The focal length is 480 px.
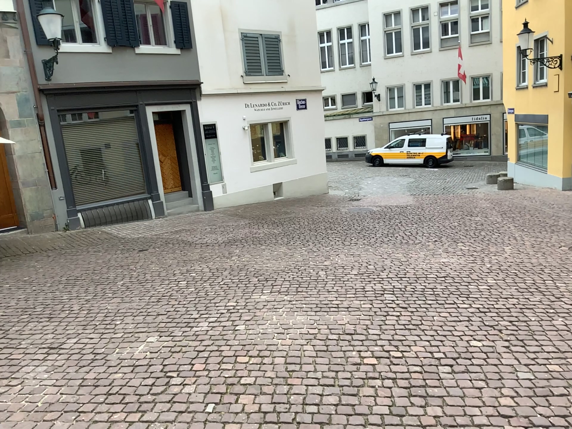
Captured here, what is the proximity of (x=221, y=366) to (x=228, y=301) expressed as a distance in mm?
1534

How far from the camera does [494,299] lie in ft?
15.4

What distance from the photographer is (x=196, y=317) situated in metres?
4.48

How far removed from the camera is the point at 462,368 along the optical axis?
10.7 ft

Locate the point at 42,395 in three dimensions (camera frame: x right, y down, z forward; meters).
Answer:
(-1.53, 1.16, 3.06)

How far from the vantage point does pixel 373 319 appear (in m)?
4.25

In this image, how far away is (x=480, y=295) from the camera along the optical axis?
484 centimetres

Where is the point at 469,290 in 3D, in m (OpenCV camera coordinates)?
(1.97, 0.79, 4.99)

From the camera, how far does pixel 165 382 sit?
3199 mm

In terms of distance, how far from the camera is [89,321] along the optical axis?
4527 mm

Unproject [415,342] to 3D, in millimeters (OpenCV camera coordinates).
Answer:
(1054, 996, 3727)

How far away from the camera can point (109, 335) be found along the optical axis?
4.13m

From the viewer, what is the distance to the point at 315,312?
4.46 meters

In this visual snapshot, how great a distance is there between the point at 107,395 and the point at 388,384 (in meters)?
1.81

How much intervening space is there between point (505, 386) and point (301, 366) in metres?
1.32
